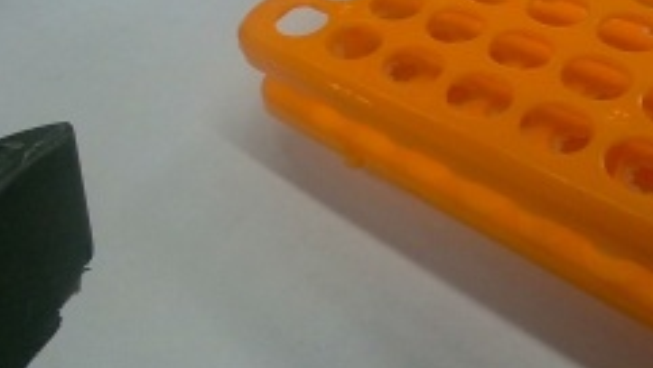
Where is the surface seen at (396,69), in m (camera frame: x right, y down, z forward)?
(0.021, -0.035, 0.175)

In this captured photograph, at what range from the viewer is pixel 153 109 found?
247 mm

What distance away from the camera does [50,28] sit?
297mm

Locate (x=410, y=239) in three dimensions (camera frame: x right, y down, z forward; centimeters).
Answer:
(2.7, 1.8, 19.1)

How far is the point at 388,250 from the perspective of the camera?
0.190 metres

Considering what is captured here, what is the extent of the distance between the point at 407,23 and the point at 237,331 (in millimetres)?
108

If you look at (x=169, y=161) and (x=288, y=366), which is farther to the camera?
(x=169, y=161)

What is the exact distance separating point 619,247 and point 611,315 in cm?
3.9

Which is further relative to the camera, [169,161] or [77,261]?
[169,161]

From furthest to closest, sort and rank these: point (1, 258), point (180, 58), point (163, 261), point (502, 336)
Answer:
1. point (180, 58)
2. point (163, 261)
3. point (502, 336)
4. point (1, 258)

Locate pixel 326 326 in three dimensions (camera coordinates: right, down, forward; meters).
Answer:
(0.000, 0.042, 0.178)

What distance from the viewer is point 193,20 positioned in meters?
0.283

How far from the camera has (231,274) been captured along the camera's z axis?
7.60 inches

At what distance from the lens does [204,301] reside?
0.188 m

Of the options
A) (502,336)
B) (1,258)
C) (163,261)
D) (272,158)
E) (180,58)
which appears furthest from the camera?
(180,58)

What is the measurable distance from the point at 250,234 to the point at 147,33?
0.442 ft

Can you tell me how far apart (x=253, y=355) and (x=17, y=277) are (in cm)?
11.0

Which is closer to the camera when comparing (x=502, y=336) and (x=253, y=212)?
(x=502, y=336)

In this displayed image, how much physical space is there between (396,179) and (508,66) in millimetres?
48

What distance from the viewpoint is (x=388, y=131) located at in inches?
6.79

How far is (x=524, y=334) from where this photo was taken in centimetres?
16.7

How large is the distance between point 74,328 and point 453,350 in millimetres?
117

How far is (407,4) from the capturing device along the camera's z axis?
0.626 ft
